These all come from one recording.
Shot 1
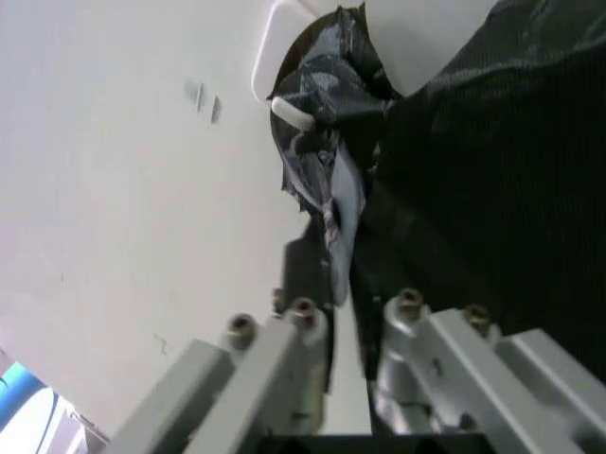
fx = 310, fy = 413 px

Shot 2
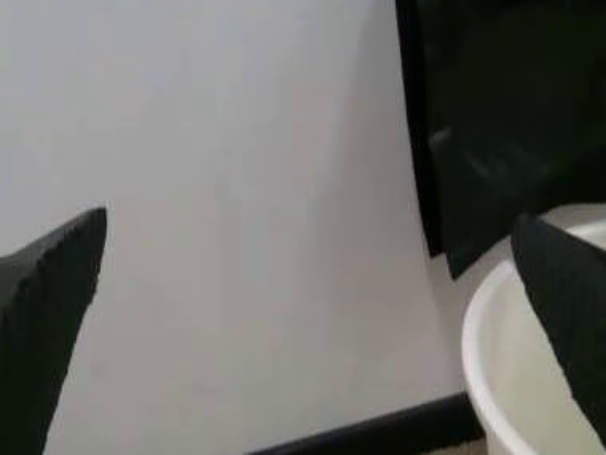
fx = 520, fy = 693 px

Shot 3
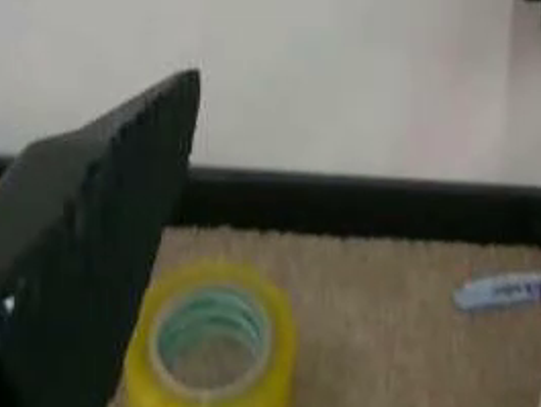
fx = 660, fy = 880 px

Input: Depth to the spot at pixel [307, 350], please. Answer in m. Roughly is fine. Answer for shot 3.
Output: around 0.57m
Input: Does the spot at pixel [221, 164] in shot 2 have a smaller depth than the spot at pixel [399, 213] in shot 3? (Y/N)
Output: Y
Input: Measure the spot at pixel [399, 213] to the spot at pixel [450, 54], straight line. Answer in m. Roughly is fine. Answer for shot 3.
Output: around 0.13m
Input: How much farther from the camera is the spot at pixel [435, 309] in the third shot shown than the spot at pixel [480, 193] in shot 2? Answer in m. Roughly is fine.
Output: 0.09m
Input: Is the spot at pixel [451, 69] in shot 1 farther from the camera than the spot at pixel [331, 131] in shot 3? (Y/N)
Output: N
